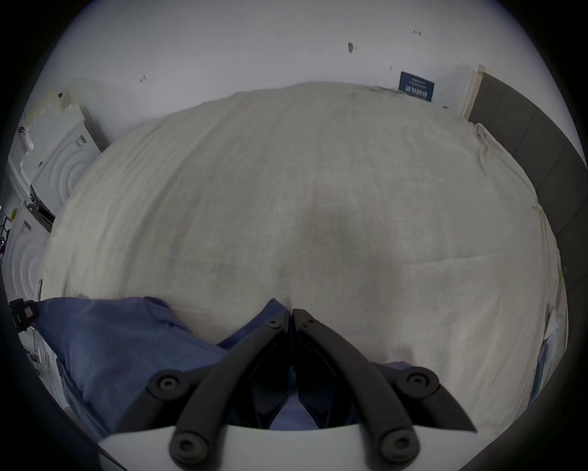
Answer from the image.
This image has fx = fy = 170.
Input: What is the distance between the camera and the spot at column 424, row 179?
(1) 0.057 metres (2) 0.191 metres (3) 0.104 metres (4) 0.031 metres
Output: (2)
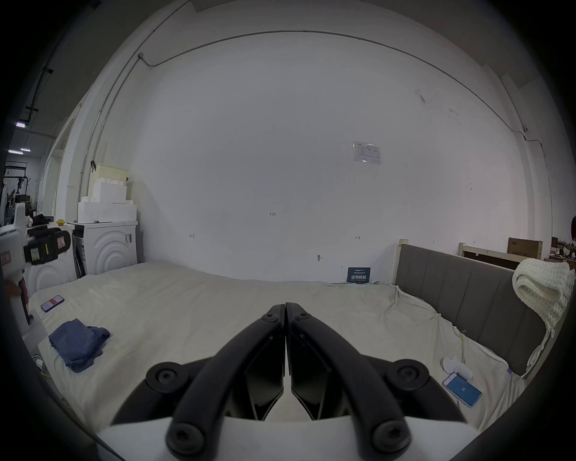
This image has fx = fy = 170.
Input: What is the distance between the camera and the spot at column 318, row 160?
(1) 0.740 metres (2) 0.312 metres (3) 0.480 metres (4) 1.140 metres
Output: (4)
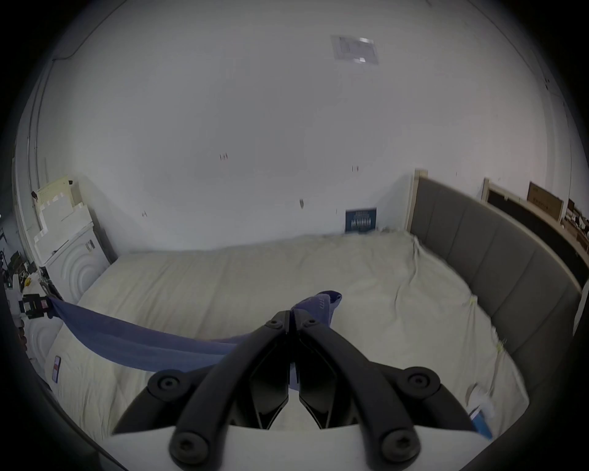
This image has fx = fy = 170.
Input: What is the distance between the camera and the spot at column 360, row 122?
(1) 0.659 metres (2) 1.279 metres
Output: (1)
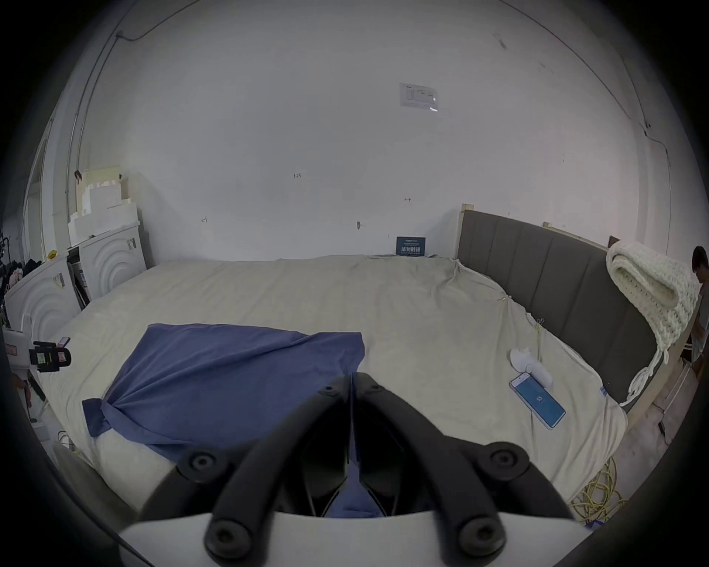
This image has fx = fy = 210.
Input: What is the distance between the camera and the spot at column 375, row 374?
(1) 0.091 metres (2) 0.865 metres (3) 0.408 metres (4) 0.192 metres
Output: (3)
